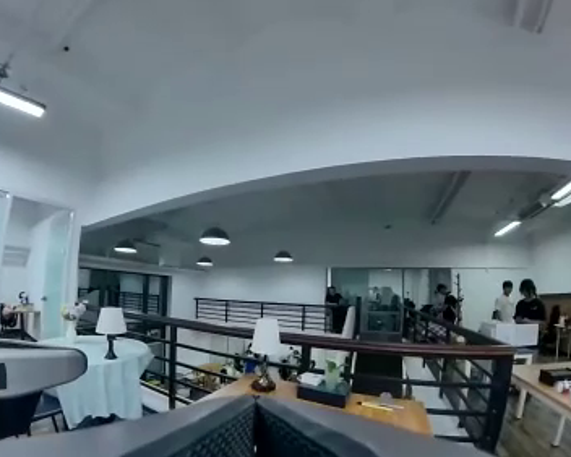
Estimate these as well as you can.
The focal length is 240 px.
<question>Is the distance from the camera to the spot at pixel (138, 235) smaller than the distance from the camera to the spot at pixel (247, 378)?</question>
<answer>No</answer>
<question>What depth would a depth sensor at the camera report for the spot at pixel (325, 276) (m)? No need to be exact. Just the number.</question>
<answer>6.5</answer>
<question>From this vantage point, how far off is the spot at pixel (477, 264) (m)? No need to be exact. Just the number.</question>
<answer>5.1</answer>
<question>How far from the camera would you say the spot at pixel (299, 237) is (m)? No need to be exact. Just the number.</question>
<answer>6.7</answer>
